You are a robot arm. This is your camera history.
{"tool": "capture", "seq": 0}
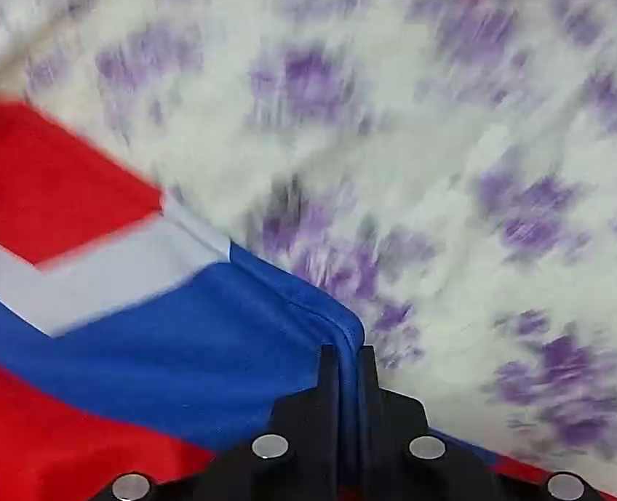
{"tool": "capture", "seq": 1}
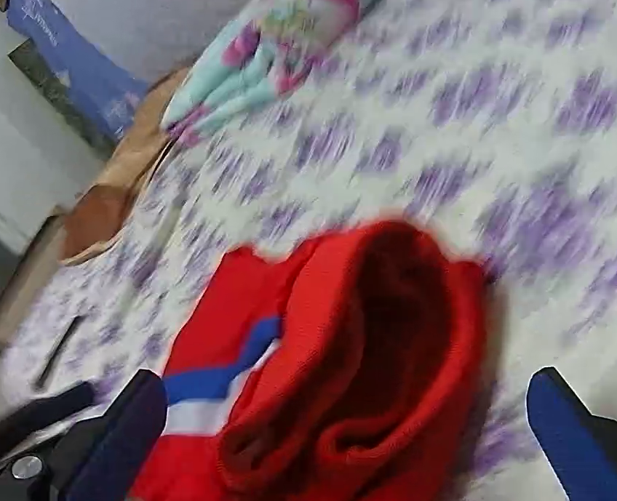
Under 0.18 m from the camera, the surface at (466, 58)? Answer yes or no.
no

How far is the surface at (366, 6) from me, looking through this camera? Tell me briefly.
Looks like 0.632 m.

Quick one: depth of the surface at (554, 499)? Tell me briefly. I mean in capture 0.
About 0.061 m.

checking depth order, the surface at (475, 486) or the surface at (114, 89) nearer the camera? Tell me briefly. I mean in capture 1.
Going with the surface at (475, 486).

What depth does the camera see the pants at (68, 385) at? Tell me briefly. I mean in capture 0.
Close to 0.147 m.

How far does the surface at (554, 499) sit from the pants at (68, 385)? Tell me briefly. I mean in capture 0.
Around 0.160 m, point to point.

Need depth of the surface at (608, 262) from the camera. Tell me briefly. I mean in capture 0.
Roughly 0.162 m.

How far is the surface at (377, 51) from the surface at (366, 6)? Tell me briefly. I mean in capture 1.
Estimated: 0.197 m.

